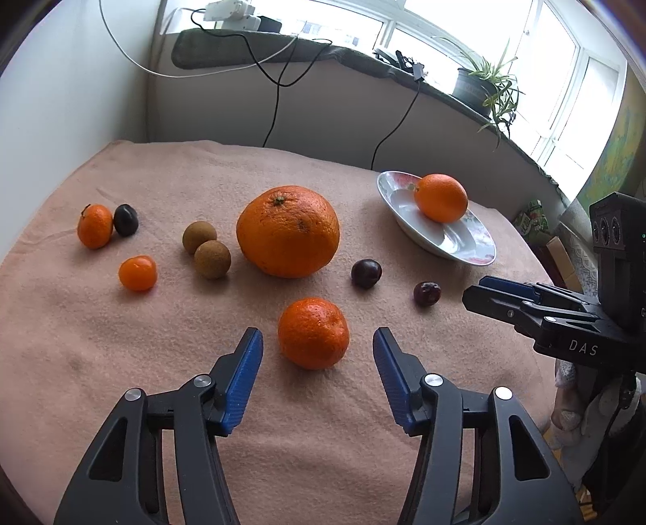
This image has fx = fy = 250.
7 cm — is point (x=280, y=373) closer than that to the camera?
no
